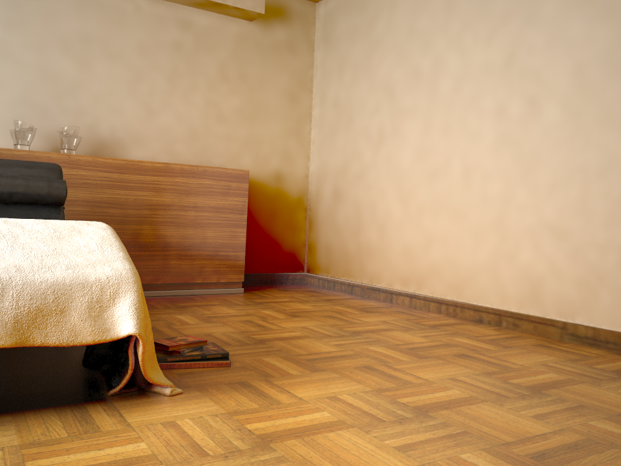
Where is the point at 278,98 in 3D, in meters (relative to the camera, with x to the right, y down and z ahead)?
(-0.27, -1.14, 4.82)

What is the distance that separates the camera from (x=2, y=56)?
373 centimetres

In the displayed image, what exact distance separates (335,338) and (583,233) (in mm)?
1321

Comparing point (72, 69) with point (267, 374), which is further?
point (72, 69)

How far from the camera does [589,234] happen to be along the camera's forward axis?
2.80m

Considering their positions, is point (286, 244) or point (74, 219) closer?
point (74, 219)

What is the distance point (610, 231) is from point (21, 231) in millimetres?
2482

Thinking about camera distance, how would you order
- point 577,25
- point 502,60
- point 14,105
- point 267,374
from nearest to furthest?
point 267,374 → point 577,25 → point 502,60 → point 14,105

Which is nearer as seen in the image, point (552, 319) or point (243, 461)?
point (243, 461)

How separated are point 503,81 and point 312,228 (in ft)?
7.18

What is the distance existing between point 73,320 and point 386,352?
134 cm

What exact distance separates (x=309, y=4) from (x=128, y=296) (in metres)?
3.93

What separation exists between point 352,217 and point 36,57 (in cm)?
250

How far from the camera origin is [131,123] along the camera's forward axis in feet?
13.7

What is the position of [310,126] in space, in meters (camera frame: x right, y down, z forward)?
(0.00, -0.93, 4.99)

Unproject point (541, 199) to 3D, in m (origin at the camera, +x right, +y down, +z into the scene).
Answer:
(1.22, -0.18, 3.03)

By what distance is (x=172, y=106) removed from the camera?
4.34 meters

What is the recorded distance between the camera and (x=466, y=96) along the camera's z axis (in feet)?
11.4

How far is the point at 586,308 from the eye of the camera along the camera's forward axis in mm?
2815

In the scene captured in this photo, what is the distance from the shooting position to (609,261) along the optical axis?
8.90 ft

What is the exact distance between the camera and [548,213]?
9.81 feet

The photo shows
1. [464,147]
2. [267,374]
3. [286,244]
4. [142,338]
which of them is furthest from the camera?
[286,244]

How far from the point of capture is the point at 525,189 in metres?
3.11
